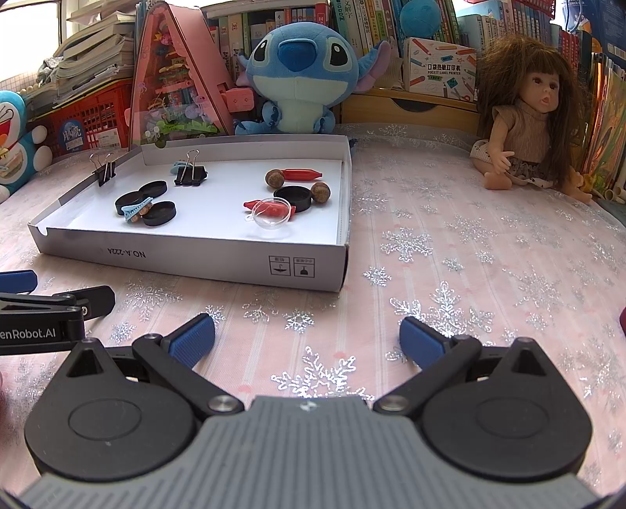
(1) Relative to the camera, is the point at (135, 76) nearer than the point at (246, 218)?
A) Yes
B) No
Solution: B
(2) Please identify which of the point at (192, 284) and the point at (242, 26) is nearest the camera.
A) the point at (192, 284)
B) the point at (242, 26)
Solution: A
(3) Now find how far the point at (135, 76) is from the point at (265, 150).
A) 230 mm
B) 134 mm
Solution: A
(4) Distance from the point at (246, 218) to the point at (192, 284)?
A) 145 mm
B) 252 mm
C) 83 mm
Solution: C
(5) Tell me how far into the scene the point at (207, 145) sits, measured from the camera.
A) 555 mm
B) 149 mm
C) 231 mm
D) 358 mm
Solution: D
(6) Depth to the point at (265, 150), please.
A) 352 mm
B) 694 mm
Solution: A
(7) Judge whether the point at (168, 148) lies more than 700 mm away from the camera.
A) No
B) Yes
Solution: A
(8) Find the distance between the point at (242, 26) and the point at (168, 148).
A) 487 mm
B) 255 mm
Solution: B
